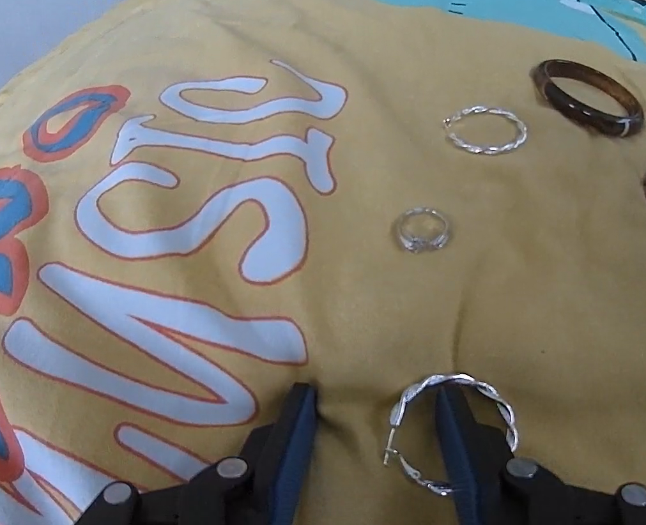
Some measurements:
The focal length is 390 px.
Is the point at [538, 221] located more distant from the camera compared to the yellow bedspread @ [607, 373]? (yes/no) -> yes
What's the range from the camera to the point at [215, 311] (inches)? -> 4.4in
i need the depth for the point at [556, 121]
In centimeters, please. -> 17.2cm
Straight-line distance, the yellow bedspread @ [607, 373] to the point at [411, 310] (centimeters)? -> 6.5cm
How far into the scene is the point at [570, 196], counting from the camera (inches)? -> 5.5in
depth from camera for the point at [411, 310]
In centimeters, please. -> 11.2cm
